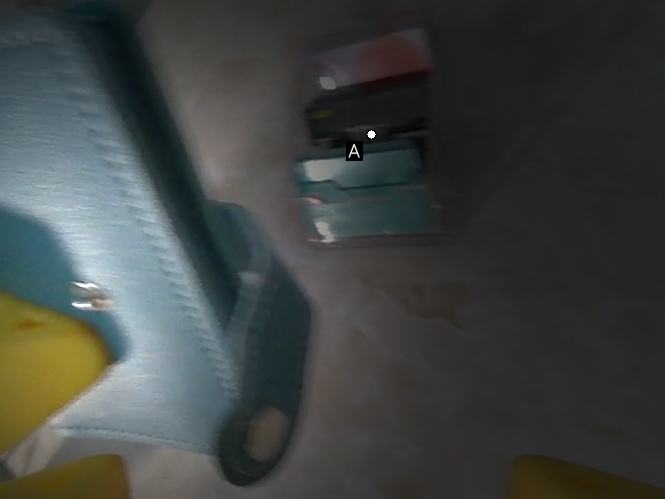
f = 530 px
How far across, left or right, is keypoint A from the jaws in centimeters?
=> right: 3.6
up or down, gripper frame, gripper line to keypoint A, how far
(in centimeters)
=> up: 0.9
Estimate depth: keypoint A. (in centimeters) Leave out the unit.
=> 34.2
